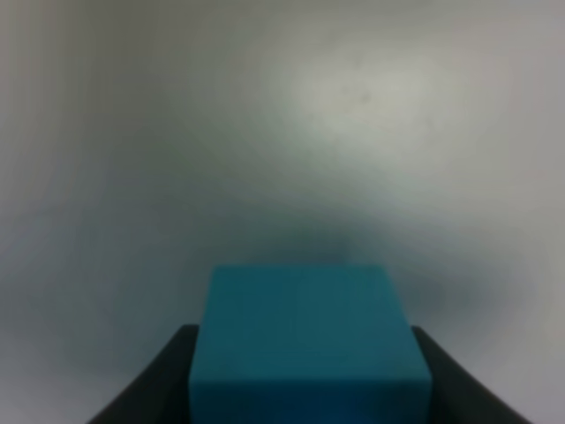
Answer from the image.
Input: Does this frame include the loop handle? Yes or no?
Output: No
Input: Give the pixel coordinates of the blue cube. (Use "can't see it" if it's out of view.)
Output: x=305, y=327
